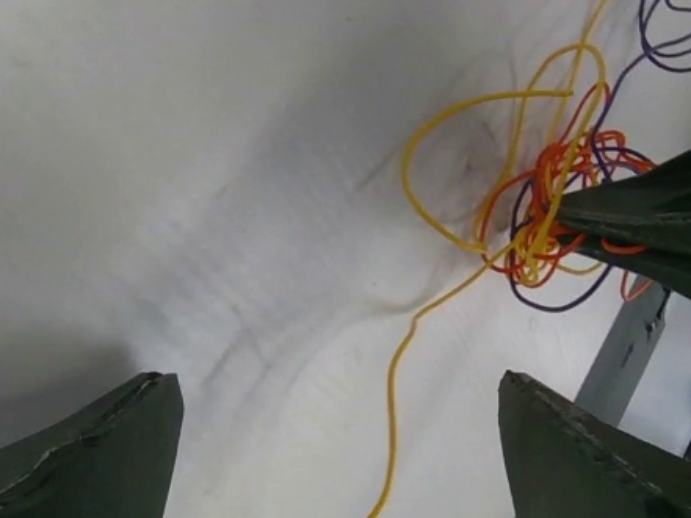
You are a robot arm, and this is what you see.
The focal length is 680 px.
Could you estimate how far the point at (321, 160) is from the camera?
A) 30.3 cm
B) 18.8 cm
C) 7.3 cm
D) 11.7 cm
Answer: B) 18.8 cm
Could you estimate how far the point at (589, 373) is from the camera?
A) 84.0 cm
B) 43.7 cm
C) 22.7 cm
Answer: B) 43.7 cm
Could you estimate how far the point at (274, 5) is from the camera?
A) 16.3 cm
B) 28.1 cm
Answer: A) 16.3 cm
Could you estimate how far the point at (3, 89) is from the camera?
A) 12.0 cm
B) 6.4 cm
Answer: A) 12.0 cm
